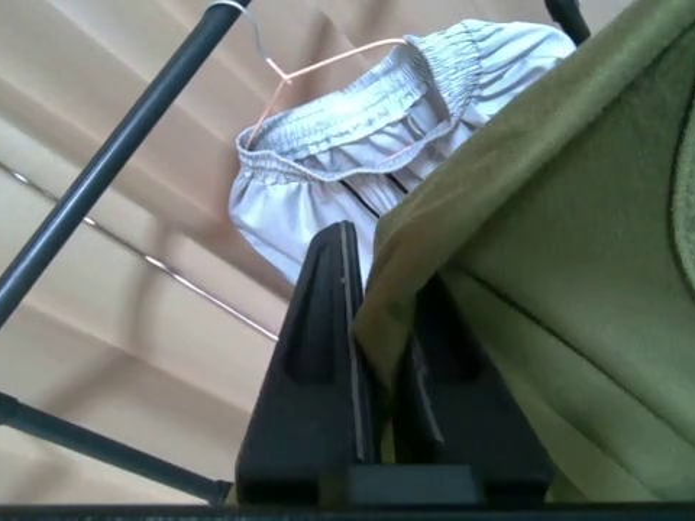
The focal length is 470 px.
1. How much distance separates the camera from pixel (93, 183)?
It's 362 mm away.
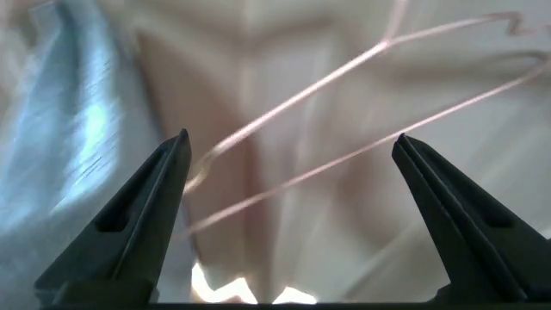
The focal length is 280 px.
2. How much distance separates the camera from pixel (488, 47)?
It's 292 mm away.
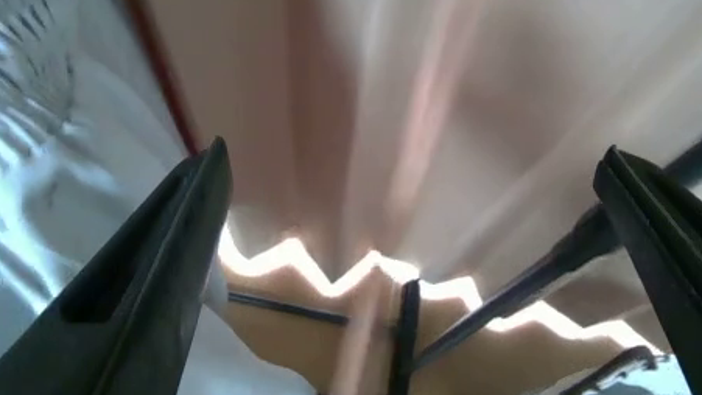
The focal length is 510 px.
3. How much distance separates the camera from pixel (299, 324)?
It's 1051 mm away.
